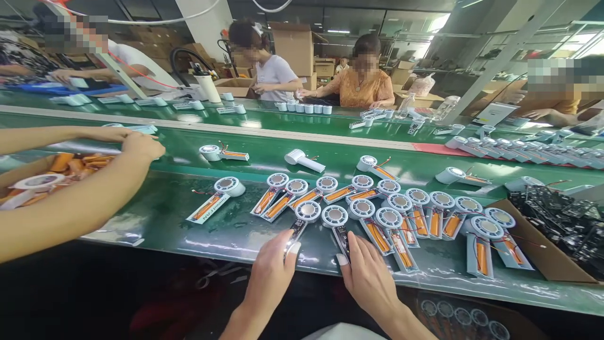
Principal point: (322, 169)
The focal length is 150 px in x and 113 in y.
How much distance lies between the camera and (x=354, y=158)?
60.5 centimetres

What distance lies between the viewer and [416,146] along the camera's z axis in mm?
703

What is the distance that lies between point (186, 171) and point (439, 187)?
0.899m

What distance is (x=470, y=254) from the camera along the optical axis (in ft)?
1.034

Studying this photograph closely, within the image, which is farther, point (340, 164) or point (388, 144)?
point (388, 144)

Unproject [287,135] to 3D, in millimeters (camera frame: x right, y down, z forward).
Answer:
(-170, -222, 733)

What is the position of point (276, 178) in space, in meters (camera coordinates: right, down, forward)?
(-0.126, 0.031, 0.412)

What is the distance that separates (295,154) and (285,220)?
11.41 inches

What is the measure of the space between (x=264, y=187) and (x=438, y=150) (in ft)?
2.574

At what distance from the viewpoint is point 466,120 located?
1.221 meters

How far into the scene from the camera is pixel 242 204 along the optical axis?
1.333ft

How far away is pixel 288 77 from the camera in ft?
3.897

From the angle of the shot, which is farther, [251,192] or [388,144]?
[388,144]

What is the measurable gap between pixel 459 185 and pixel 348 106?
1.049 m

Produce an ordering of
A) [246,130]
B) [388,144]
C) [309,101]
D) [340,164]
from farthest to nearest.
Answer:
1. [309,101]
2. [246,130]
3. [388,144]
4. [340,164]

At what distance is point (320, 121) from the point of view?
105.1 centimetres

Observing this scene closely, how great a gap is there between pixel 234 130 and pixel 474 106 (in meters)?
1.740

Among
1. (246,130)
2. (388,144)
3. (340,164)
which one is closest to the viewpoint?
(340,164)

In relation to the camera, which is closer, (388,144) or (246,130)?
(388,144)

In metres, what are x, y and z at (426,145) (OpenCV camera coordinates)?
(0.496, -0.154, 0.714)

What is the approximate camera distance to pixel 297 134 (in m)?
0.735

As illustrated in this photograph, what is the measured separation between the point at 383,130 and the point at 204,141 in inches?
43.62

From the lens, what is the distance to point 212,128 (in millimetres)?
771
